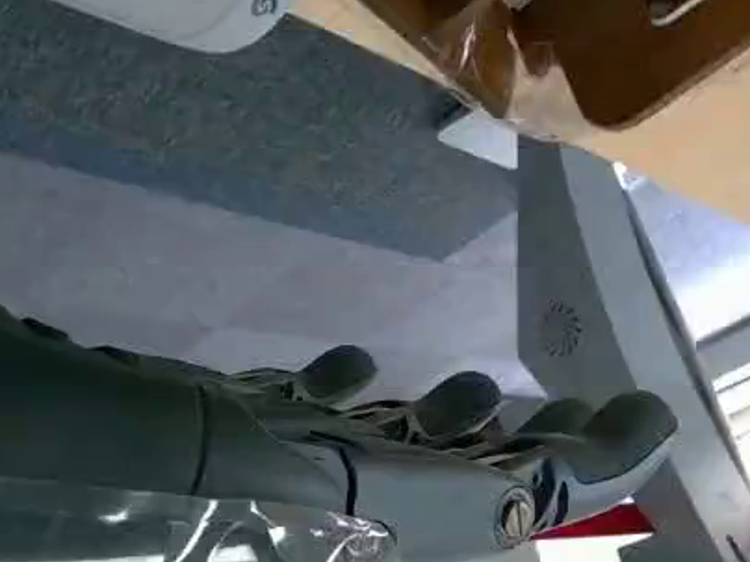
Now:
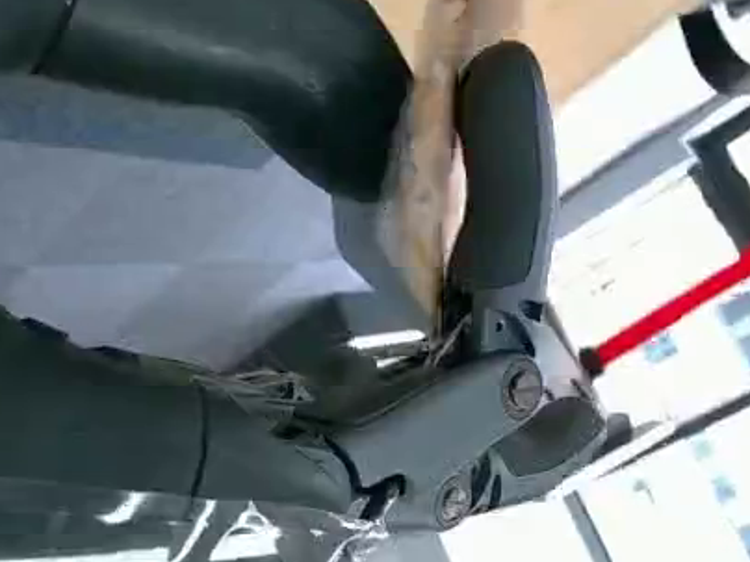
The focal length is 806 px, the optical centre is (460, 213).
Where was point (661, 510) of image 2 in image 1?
out of view
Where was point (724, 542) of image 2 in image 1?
out of view
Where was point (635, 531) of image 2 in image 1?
out of view
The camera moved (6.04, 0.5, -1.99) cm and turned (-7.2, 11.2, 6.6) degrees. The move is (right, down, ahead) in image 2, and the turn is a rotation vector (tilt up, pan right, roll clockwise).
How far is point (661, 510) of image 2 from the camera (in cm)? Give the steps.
Same point in image 1: out of view, so can't triangulate
Depth ≈ 375.3 cm
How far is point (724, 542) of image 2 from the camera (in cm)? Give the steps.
Same point in image 1: out of view, so can't triangulate
Depth ≈ 358.7 cm
